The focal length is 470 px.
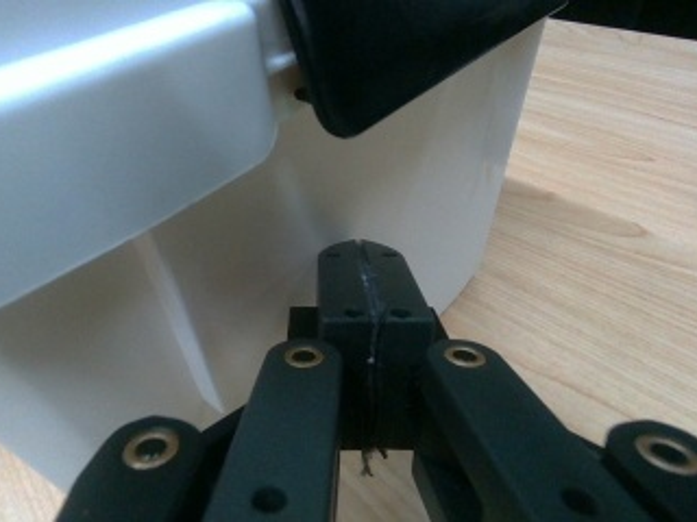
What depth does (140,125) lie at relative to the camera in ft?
0.174

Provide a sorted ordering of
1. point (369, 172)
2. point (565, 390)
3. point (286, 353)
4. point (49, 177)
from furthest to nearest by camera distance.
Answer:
point (565, 390) > point (369, 172) > point (286, 353) > point (49, 177)

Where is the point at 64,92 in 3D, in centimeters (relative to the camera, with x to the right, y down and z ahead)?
(-3.1, -1.8, 4.8)

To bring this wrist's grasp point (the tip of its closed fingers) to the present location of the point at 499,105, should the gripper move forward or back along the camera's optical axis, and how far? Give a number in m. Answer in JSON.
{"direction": "forward", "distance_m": 0.024}

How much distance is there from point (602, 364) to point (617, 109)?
0.200m

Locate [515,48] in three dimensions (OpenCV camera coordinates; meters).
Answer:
(0.041, -0.052, 0.120)

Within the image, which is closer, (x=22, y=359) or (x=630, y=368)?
(x=22, y=359)

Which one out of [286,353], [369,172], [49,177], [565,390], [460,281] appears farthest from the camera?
[460,281]

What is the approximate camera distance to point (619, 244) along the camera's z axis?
21.7 cm

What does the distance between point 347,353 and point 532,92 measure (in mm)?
305

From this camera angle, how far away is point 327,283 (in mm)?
88

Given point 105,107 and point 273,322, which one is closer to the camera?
point 105,107

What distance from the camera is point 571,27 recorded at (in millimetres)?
418

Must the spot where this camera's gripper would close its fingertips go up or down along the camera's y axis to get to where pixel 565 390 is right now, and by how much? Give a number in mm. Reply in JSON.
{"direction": "down", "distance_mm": 35}

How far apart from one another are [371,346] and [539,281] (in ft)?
0.472

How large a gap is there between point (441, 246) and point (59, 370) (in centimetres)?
12.1

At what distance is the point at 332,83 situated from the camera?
75 millimetres

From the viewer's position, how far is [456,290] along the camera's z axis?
18.9 cm

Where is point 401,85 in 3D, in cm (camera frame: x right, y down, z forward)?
(0.9, -3.2, 8.7)

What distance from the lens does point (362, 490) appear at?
0.141 meters

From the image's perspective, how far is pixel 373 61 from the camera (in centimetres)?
8.0

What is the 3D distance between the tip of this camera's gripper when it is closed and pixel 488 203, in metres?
0.087

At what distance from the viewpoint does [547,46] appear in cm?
38.3

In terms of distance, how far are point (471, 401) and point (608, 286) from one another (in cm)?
16.1

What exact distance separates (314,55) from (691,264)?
8.11 inches

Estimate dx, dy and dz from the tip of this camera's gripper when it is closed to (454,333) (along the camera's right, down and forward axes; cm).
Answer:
(4.0, 1.9, 6.9)
